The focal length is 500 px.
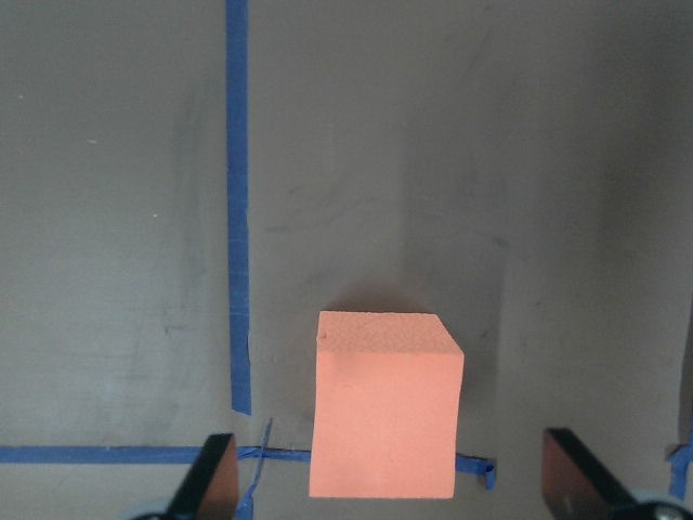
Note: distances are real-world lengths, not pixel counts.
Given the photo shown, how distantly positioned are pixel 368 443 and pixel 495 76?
0.173 meters

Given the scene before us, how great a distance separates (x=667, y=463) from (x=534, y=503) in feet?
0.245

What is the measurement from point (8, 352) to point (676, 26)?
0.358 metres

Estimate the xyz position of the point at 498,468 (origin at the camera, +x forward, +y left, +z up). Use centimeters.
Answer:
(26.7, -8.0, -11.0)

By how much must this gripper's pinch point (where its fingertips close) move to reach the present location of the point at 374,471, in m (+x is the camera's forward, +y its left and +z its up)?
(0.040, 0.002, -0.026)

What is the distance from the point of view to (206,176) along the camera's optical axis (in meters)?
0.238

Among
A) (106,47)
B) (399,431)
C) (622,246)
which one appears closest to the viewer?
(399,431)

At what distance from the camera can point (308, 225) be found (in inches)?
9.57

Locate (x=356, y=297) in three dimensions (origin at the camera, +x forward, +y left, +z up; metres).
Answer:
(0.250, -0.004, -0.018)

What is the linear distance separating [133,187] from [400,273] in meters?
0.134

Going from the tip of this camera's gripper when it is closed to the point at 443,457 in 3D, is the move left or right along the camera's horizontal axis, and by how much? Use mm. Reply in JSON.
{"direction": "right", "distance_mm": 26}

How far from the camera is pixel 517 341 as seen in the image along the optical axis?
10.05 inches

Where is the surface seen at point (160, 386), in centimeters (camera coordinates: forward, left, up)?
(25.5, 9.5, -6.3)

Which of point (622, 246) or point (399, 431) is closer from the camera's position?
point (399, 431)

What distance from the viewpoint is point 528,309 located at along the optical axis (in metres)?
0.253

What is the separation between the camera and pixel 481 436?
264 mm

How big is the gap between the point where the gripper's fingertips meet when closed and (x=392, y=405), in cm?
3.6

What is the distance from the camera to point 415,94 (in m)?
0.234

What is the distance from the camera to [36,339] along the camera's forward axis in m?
0.249

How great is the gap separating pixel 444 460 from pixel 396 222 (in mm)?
109

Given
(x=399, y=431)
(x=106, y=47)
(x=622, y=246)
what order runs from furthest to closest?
1. (x=622, y=246)
2. (x=106, y=47)
3. (x=399, y=431)

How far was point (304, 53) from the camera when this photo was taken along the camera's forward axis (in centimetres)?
23.0

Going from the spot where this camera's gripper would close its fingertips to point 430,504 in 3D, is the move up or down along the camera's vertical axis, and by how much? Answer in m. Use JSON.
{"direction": "down", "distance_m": 0.073}

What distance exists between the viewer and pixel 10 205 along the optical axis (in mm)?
238

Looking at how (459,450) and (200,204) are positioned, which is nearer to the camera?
(200,204)

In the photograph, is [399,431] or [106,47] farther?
[106,47]
